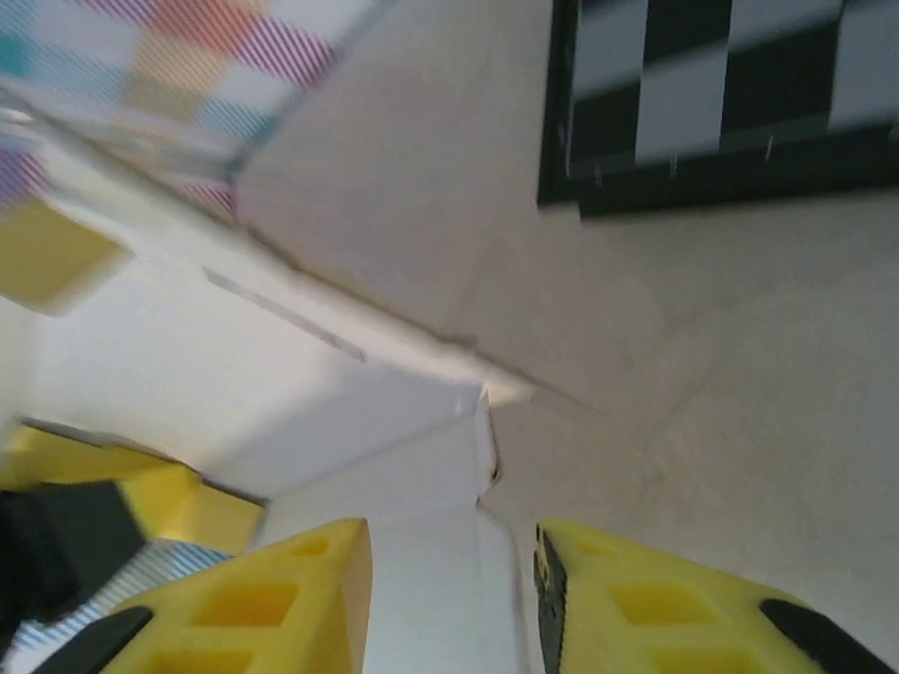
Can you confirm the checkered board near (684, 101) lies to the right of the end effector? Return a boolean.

True

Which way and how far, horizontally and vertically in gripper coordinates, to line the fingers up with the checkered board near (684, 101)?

0.104 metres right; 0.060 metres up.

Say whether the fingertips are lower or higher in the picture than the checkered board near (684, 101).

Lower.

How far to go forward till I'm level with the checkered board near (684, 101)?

~0.195 metres.

